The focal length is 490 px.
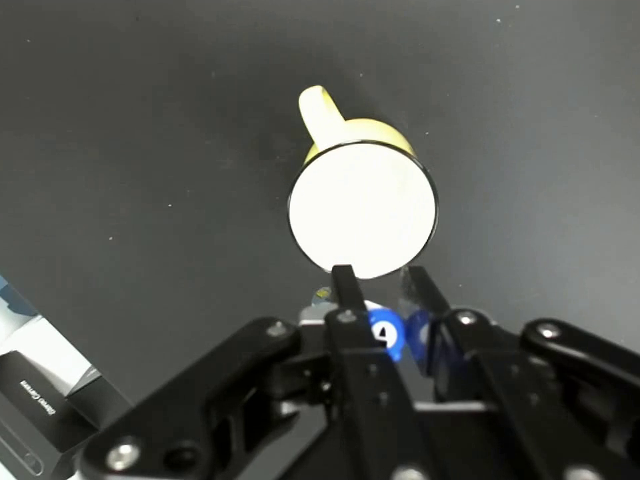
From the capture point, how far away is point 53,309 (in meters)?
0.476

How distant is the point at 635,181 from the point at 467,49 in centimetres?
16.3

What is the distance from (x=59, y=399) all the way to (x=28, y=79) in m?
0.591

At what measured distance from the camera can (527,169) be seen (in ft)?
1.249

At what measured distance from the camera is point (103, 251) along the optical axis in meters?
0.441

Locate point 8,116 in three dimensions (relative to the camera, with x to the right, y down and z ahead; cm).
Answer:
(-25.6, -10.2, 39.0)

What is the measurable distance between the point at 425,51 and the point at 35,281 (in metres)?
0.407

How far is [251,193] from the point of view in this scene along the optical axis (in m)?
0.405

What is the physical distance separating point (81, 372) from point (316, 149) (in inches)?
26.94

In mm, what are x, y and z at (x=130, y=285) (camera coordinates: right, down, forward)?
(-181, 43, 456)

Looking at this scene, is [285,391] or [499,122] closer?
[285,391]

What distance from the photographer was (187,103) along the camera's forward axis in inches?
14.77

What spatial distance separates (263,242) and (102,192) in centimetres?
14.6

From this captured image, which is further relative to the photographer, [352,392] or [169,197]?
[169,197]

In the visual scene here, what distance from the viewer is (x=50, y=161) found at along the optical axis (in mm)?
404

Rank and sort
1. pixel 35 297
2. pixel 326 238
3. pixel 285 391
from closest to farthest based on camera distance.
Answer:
pixel 285 391 < pixel 326 238 < pixel 35 297

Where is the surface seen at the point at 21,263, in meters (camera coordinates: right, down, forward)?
(-0.286, 0.023, 0.454)

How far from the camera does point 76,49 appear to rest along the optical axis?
14.27 inches

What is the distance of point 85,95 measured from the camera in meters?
0.377

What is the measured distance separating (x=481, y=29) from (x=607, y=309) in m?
0.259

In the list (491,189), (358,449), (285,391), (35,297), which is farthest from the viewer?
(35,297)

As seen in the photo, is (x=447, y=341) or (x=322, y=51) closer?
(x=447, y=341)

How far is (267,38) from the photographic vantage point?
35.0 centimetres
